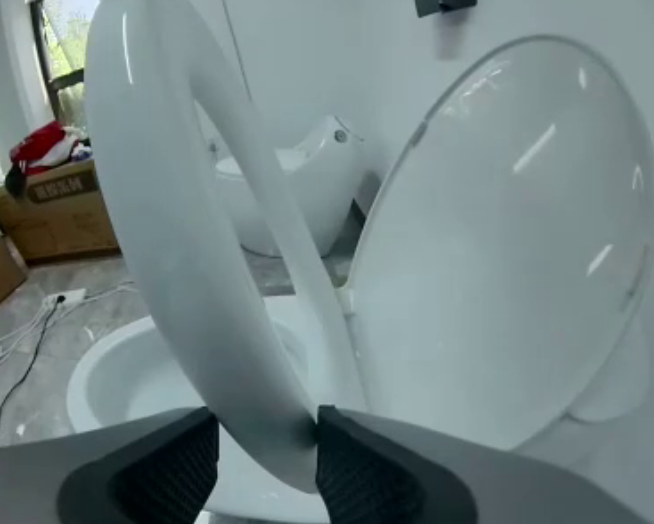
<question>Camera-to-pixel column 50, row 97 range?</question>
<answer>Somewhere near 128.1 cm.</answer>
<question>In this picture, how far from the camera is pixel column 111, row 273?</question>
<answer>Somewhere near 109.4 cm.</answer>
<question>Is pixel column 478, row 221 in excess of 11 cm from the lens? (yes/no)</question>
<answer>yes</answer>
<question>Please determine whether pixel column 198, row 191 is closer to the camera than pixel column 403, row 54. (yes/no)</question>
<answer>yes</answer>
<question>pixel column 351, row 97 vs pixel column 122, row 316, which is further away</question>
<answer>Pixel column 351, row 97 is farther.</answer>
